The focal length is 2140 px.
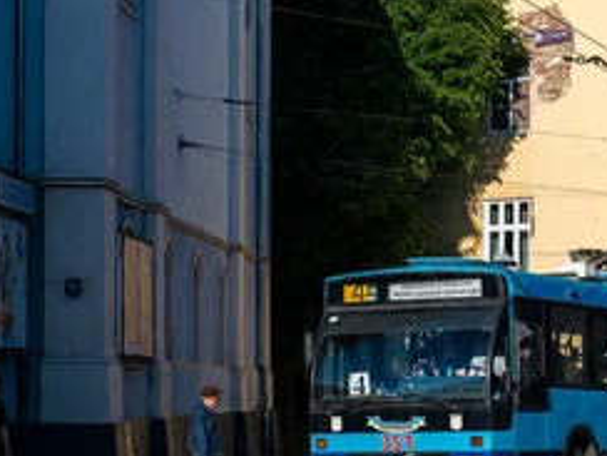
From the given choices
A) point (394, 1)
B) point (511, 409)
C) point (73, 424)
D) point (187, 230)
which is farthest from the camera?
point (394, 1)

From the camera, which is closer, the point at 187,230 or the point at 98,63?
the point at 98,63

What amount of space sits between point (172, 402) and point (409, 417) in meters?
13.0

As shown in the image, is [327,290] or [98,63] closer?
[327,290]

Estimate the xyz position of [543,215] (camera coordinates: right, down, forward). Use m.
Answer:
(5.88, -0.31, 52.11)

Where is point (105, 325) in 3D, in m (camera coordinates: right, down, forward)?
(-2.81, 1.38, 30.54)

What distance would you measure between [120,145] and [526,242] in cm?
2138

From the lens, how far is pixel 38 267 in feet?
101

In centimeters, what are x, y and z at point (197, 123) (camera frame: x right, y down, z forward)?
(-194, -192, 3935)

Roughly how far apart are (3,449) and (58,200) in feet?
26.2

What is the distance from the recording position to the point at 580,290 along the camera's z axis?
84.7ft

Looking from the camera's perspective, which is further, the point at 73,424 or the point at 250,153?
the point at 250,153

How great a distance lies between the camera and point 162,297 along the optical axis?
115 feet

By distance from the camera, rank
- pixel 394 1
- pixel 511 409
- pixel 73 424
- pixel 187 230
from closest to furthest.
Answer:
pixel 511 409 → pixel 73 424 → pixel 187 230 → pixel 394 1

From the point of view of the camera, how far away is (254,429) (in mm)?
42307

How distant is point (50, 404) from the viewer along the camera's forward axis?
30.5 m

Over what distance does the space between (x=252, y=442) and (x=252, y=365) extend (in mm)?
2089

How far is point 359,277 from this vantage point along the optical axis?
24.5m

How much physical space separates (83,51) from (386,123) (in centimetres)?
1694

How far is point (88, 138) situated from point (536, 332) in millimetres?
9000

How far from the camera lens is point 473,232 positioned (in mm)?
52946

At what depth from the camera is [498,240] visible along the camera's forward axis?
52571 mm

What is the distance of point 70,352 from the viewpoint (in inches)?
1202
